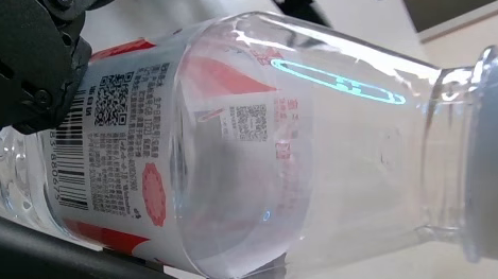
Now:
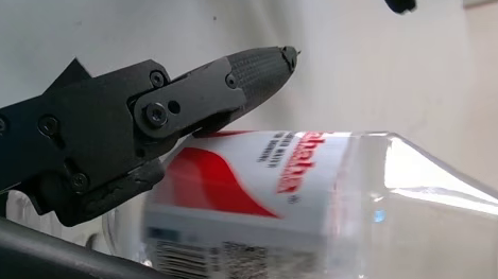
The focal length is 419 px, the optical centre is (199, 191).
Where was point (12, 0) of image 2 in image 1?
out of view
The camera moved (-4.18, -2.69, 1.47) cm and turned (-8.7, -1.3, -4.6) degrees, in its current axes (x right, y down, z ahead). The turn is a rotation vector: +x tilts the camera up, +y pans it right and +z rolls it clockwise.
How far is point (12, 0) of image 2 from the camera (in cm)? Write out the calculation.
Match in image 1: out of view, so can't triangulate
Depth by eye ≈ 15.3 cm
